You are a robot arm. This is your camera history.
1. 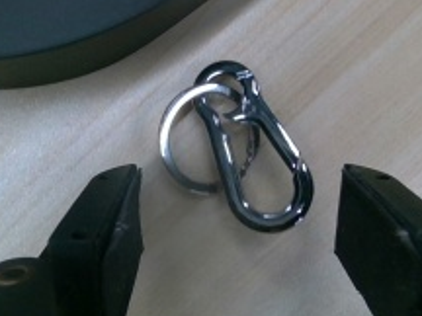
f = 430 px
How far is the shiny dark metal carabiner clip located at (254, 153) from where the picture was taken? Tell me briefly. Maybe 0.124 m.
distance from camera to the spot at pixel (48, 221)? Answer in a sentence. The depth is 0.113 m.
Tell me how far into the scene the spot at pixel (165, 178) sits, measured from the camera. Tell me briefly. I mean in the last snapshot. Somewhere near 0.120 m.
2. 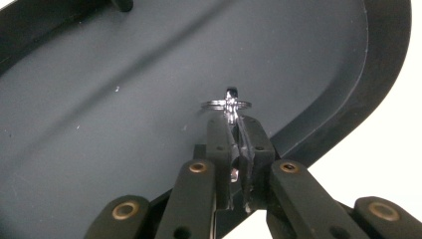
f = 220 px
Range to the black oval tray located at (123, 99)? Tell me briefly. About 0.135 m from the camera.
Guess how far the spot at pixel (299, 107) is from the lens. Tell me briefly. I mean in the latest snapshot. Estimated at 0.152 m.
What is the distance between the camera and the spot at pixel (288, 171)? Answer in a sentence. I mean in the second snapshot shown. I'd say 0.072 m.
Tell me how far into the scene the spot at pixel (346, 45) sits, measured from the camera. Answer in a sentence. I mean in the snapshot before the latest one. It's roughly 0.132 m from the lens.
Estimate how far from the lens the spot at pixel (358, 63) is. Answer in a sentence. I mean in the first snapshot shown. It's 0.132 m away.
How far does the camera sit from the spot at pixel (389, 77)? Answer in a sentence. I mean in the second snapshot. It's 0.135 m away.
